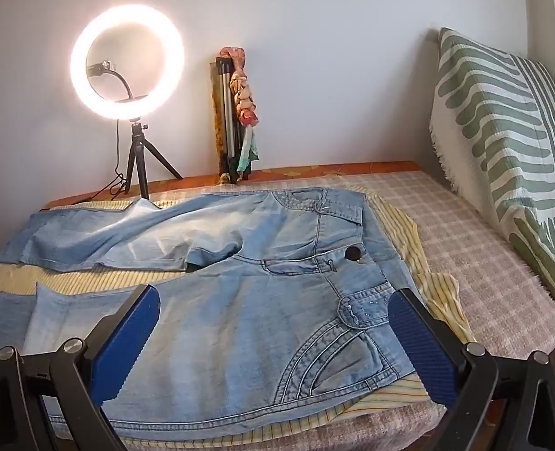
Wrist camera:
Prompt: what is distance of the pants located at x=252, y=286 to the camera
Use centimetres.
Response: 37.0 centimetres.

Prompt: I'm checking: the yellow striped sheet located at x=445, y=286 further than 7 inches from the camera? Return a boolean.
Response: True

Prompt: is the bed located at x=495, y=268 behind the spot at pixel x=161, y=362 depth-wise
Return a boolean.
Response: True

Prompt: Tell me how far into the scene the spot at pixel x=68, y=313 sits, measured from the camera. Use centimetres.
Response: 32.5 centimetres.

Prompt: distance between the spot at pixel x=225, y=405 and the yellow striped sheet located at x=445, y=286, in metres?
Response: 0.328 metres.

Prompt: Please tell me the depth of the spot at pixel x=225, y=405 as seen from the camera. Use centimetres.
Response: 24.1 centimetres.

